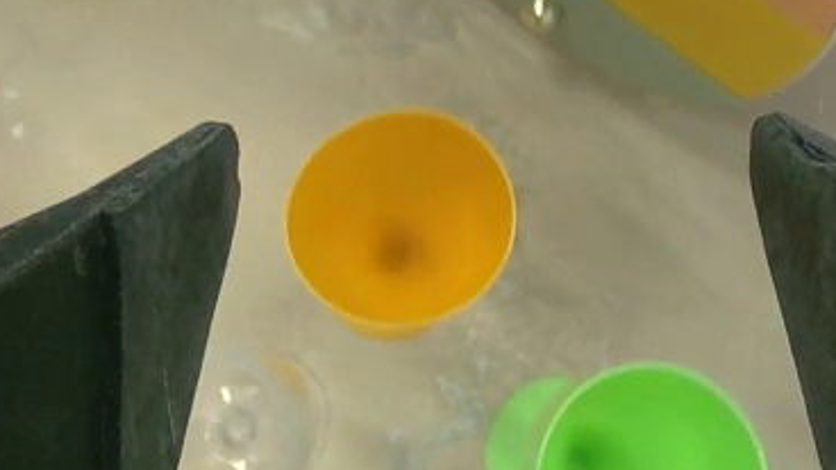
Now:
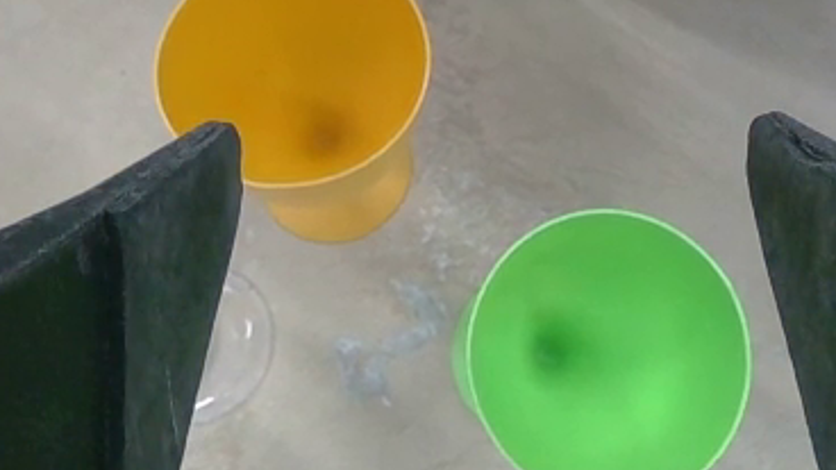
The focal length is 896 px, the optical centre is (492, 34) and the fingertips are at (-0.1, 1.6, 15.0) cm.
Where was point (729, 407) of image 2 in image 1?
out of view
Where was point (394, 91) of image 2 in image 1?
[465, 230]
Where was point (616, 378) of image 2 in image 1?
out of view
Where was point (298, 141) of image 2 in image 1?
[370, 257]
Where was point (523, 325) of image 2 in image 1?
[561, 439]
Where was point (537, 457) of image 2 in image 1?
out of view
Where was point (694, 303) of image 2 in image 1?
[720, 441]
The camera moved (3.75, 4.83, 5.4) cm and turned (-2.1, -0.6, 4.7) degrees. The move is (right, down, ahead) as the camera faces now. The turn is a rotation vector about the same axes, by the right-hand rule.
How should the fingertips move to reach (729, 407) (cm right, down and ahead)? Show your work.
Match in image 1: out of view, so can't triangulate
Estimated depth ≈ 26.1 cm
Right of the camera ≈ 7.0 cm
Down from the camera ≈ 11.0 cm
Offset = (right, down, depth) − fingertips = (7.0, 11.0, 26.1) − (-0.1, 1.6, 15.0) = (7.1, 9.4, 11.1) cm
Between the fingers? no
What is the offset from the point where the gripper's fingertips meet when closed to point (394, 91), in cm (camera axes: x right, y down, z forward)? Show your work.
Match in image 1: (465, 230)
Lens distortion: small
Without the rotation = (465, 230) rotated by (2.1, 0.6, -4.7) degrees = (489, 197)
Parallax in y = 197 − 91 = 106 px
Pixels from centre = 197 − 34 = 163 px
Depth = (focal length × move down − pixels from centre × move ahead) / parallax = (896 × 4.83 − 163 × 5.4) / 106 = (4327.68 − 880.2) / 106 = 3447.48 / 106 = 32.5 cm
Right of the camera = (x − centre x) × depth / focal length = (394 − 492) × 32.5 / 896 = -3.6 cm
Down from the camera = (y − centre y) × depth / focal length = (91 − 34) × 32.5 / 896 = 2.1 cm
Offset = (right, down, depth) − fingertips = (-3.6, 2.1, 32.5) − (-0.1, 1.6, 15.0) = (-3.5, 0.5, 17.5) cm
Between the fingers? no
